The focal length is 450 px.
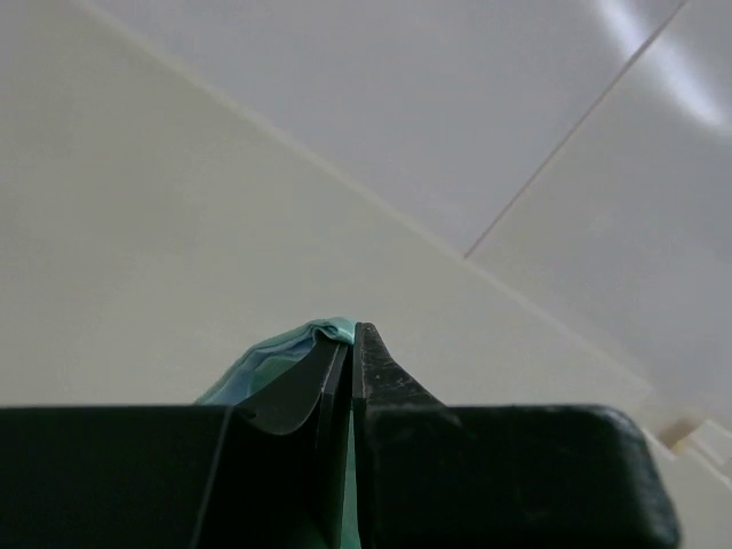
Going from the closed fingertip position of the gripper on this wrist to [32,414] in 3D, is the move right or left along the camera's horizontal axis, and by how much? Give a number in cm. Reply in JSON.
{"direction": "left", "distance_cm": 2.0}

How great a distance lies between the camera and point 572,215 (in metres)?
0.64

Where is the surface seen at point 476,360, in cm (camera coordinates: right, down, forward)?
(16.5, 12.3, 69.0)

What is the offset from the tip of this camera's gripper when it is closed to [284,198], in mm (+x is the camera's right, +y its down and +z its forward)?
(-91, -110, 361)

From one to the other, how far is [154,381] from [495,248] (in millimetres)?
493

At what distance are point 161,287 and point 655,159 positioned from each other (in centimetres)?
68.3

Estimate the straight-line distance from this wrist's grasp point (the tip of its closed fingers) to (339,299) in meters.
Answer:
0.44

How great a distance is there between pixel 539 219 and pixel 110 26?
549 millimetres

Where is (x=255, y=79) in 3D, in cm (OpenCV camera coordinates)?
(-12.1, -21.4, 47.3)

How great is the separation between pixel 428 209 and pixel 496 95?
6.44 inches

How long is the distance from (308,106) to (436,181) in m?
0.19

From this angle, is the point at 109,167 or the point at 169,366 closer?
the point at 109,167

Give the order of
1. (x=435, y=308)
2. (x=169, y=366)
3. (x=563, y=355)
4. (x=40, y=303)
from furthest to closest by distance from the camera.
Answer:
(x=563, y=355)
(x=435, y=308)
(x=169, y=366)
(x=40, y=303)

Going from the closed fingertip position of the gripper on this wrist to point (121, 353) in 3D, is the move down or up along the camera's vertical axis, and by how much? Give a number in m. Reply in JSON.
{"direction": "down", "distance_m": 0.073}

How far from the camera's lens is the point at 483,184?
600 mm

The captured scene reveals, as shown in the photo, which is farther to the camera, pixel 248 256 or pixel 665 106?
pixel 665 106

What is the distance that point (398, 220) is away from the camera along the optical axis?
57.1cm

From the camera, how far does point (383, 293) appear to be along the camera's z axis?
0.60 metres

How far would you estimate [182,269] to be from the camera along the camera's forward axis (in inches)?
20.36

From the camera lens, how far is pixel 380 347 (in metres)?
0.12

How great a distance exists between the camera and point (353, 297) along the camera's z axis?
59.0cm

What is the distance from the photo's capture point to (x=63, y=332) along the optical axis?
1.689 feet

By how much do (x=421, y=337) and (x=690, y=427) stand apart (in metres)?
0.64

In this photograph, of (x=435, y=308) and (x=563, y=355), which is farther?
(x=563, y=355)

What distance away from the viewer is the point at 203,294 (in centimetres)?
53.7

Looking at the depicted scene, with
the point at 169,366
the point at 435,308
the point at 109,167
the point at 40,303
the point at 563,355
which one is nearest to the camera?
the point at 109,167

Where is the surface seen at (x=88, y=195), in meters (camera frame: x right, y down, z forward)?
(-0.290, -0.089, 0.458)
